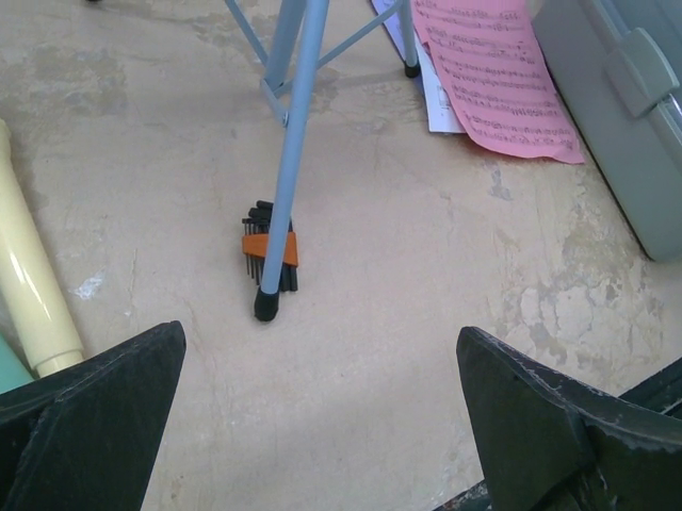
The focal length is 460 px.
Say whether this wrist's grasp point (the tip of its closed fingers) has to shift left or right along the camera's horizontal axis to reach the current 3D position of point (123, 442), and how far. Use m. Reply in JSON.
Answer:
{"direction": "left", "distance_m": 0.044}

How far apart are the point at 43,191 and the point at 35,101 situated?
0.090 m

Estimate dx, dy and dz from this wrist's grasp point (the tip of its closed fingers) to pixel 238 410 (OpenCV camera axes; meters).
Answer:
(-0.069, 0.090, 0.191)

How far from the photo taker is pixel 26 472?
0.243ft

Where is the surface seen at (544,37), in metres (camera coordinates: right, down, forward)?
(0.294, -0.316, 0.661)

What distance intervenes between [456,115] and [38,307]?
17.84 inches

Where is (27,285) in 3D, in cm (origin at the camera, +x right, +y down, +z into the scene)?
(-20.6, 2.0, 30.0)

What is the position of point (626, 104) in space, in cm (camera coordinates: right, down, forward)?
(34.3, -18.1, 54.7)

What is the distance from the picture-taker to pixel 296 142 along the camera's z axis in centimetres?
31.0

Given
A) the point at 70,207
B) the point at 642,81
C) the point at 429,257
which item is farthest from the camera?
the point at 642,81

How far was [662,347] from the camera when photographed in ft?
1.673

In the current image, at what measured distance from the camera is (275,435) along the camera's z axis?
0.341 meters

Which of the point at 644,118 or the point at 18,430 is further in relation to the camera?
the point at 644,118

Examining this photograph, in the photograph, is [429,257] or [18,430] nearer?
[18,430]

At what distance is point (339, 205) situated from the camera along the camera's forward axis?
44.8cm

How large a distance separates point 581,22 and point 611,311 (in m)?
0.377

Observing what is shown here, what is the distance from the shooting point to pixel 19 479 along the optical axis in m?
0.073

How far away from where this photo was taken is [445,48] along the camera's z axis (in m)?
0.602

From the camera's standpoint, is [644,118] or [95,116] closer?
[95,116]

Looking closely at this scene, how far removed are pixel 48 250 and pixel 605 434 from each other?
38.0 cm

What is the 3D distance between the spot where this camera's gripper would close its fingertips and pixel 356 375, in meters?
0.245

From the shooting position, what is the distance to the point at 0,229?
30.6 cm

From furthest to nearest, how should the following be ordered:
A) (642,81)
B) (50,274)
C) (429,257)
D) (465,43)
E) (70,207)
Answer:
(465,43)
(642,81)
(429,257)
(70,207)
(50,274)

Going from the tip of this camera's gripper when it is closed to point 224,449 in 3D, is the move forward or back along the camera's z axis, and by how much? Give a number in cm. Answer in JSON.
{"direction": "forward", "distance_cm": 17.7}

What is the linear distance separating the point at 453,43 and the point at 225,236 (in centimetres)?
42.8

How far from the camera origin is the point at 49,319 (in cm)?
29.7

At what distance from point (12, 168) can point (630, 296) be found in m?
0.620
